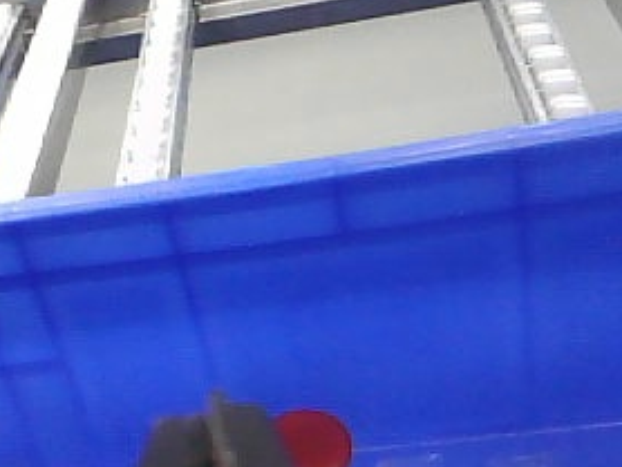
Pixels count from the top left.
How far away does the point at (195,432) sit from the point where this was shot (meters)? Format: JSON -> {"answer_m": 0.106}
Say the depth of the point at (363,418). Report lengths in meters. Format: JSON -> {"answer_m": 0.516}
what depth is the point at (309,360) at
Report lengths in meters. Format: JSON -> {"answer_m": 0.493}
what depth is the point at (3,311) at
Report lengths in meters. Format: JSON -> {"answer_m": 0.472}
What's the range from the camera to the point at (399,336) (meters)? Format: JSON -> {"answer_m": 0.487}
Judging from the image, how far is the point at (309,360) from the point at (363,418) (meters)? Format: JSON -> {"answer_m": 0.044}
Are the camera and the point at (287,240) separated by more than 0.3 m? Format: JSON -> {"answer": true}
